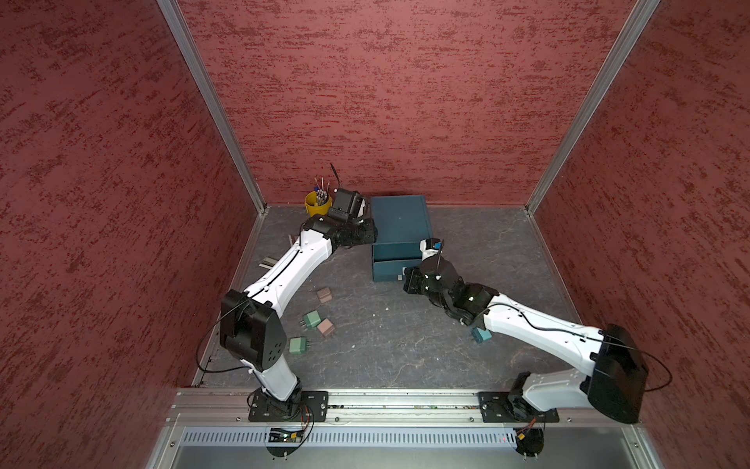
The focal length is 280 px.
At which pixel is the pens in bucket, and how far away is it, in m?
(321, 188), 1.122 m
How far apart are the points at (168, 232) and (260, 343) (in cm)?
49.9
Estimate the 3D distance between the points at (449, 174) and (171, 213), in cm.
93.4
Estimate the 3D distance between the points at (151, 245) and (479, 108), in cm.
101.0
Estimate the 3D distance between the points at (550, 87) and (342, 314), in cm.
97.1
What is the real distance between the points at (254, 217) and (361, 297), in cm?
64.3
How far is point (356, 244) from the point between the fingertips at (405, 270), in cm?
16.2
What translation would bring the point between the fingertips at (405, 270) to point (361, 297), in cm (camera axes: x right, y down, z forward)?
-13.8, 11.2, 16.0
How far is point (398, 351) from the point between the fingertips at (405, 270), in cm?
25.5
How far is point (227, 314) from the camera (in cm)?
43.4
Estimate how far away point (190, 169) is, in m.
0.819
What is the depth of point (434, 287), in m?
0.604
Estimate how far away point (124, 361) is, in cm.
61.0
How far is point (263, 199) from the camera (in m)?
1.245
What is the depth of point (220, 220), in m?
0.970
